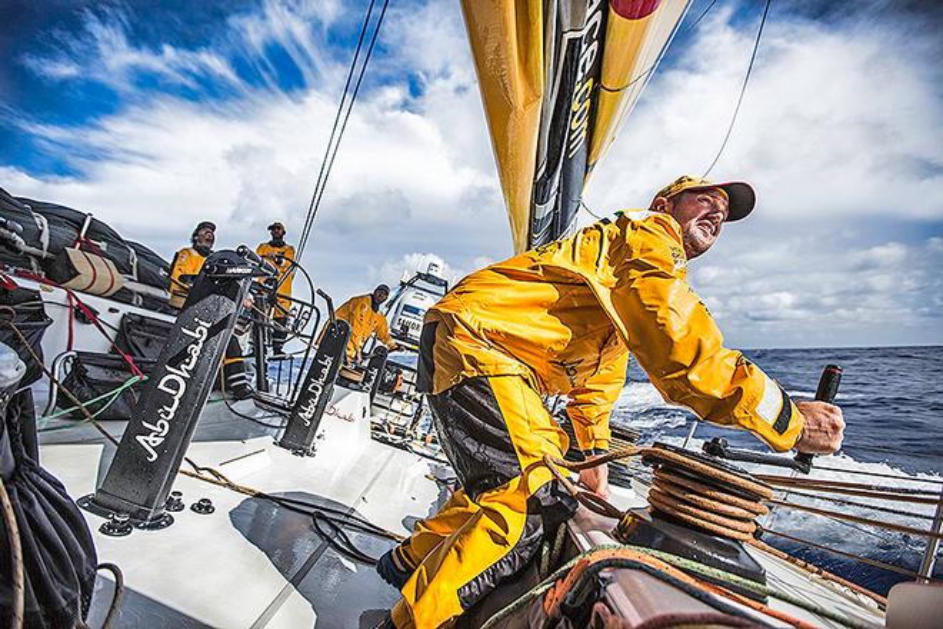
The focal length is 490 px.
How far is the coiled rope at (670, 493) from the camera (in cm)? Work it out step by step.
Endpoints: (545, 460), (771, 500)
Actual size: about 39.1 cm
Size in pixels = sqrt((771 - 545)^2 + (500 - 460)^2) = 230 px
Depth = focal length * actual size / size in pixels = 490 * 39.1 / 230 = 83.3 cm
